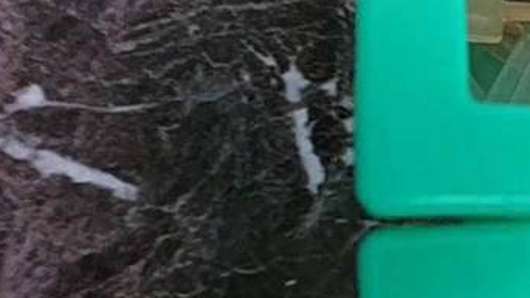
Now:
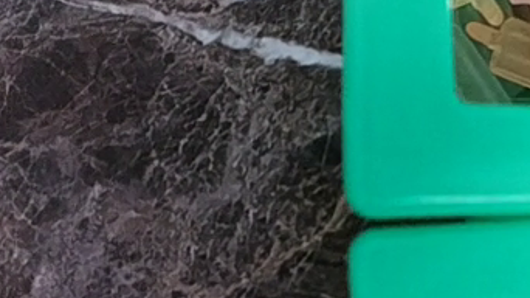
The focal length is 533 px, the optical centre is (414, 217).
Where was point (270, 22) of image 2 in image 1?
[50, 135]
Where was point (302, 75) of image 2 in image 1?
[75, 191]
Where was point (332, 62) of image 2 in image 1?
[102, 182]
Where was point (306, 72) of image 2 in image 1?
[78, 189]
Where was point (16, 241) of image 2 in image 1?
out of view
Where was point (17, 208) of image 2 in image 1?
out of view
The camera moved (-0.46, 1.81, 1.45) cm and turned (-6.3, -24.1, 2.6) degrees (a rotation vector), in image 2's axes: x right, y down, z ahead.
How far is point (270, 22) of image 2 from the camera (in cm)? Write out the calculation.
In image 1: (50, 135)
Lens distortion: too large to triangulate
Estimated depth ~ 13.2 cm
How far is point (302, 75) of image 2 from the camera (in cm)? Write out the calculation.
In image 1: (75, 191)
Lens distortion: too large to triangulate
Estimated depth ~ 13.5 cm
